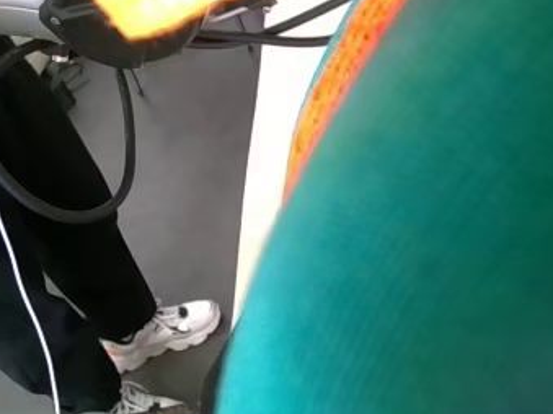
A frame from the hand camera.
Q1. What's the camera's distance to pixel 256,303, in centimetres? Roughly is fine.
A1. 6 centimetres

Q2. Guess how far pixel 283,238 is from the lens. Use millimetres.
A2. 60 millimetres

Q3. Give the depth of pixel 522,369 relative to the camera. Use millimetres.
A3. 55 millimetres

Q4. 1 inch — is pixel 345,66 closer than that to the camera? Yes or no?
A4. no

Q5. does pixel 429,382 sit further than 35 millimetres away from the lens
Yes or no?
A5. yes

